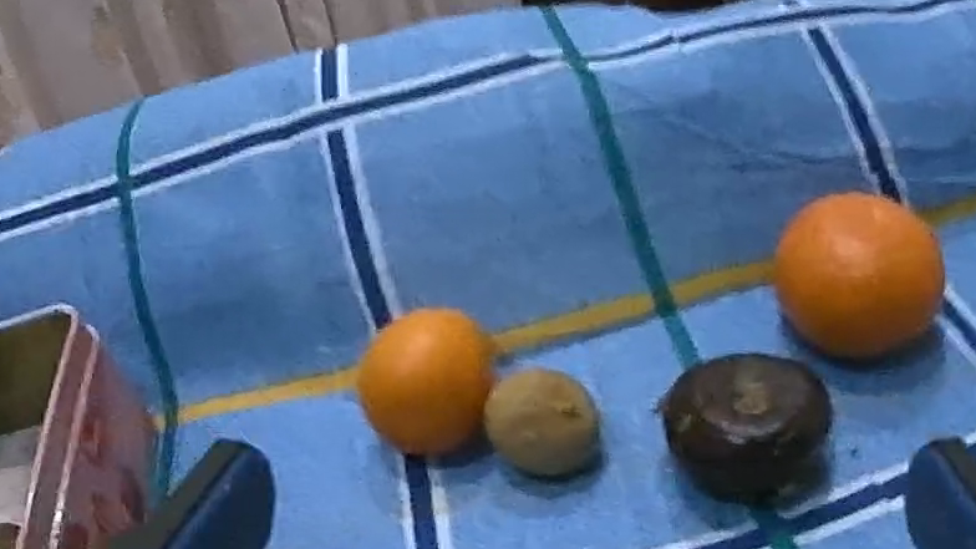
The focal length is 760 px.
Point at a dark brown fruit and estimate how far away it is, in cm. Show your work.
Pixel: (743, 420)
Endpoints: (668, 444), (831, 411)
Apparent size = √((831 - 668)² + (444 - 411)²) = 166 px
True size ≈ 3.7 cm
Distance = focal length · true size / apparent size = 760 · 3.7 / 166 = 16.9 cm
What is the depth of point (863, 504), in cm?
16.1
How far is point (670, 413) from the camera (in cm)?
16.8
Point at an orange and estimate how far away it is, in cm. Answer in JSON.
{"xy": [860, 279], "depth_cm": 17.9}
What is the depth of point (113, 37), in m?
0.947
